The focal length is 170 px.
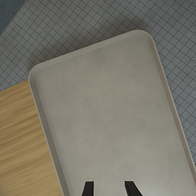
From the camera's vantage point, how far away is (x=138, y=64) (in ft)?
0.828

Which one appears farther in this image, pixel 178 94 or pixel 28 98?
pixel 28 98

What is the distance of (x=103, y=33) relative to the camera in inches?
10.29

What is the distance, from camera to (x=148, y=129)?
9.91 inches

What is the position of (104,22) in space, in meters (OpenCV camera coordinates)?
(0.010, -0.114, 0.261)

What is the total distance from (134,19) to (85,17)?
73 millimetres

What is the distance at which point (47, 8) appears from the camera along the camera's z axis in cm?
27.0

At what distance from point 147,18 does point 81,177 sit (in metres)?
0.258

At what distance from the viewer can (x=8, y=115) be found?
27.8 centimetres

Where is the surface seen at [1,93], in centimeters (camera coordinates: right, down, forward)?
(-15.6, -0.7, 27.9)

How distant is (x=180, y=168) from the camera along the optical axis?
9.74 inches

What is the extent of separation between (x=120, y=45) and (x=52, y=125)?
0.521 feet

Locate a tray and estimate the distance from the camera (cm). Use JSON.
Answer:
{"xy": [113, 120], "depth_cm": 25.7}

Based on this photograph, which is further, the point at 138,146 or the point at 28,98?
the point at 28,98

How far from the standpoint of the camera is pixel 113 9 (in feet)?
0.851

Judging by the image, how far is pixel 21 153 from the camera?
0.905 ft

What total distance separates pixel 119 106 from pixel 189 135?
4.27 inches
